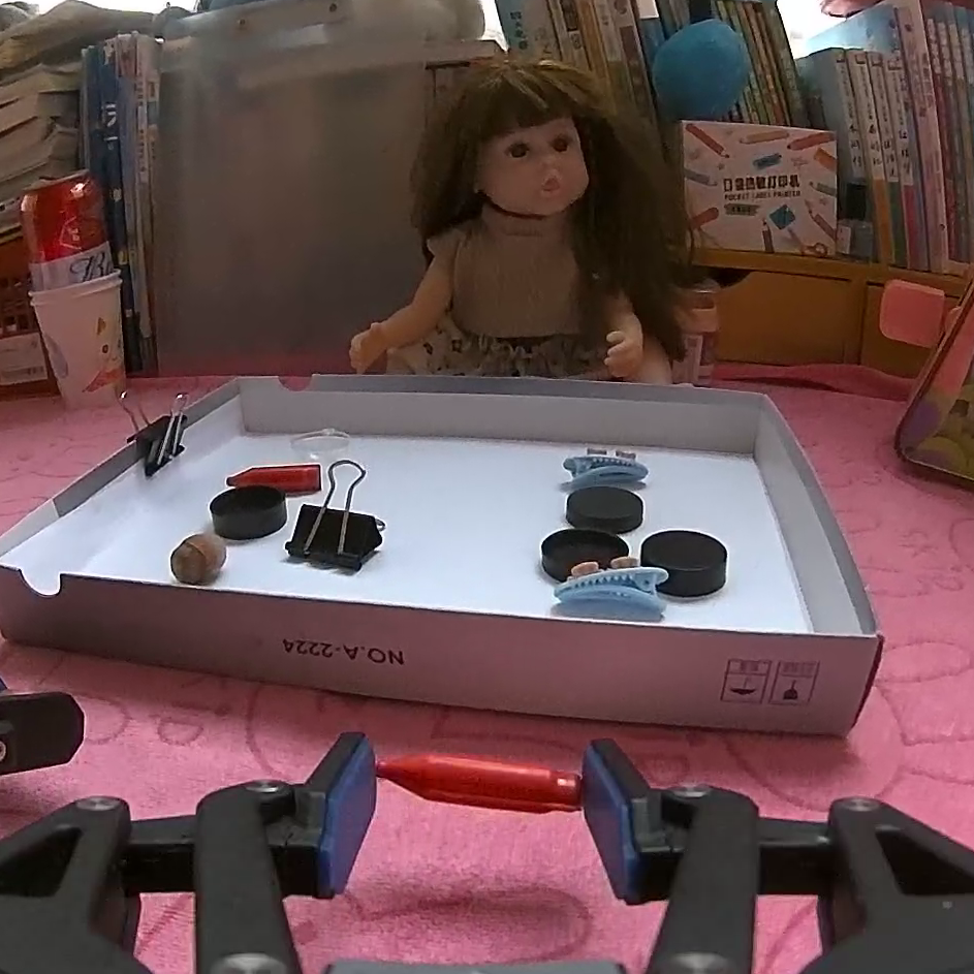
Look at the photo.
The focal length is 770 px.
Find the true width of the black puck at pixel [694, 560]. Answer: 1.2 in
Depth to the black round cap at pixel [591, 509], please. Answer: 12.7 in
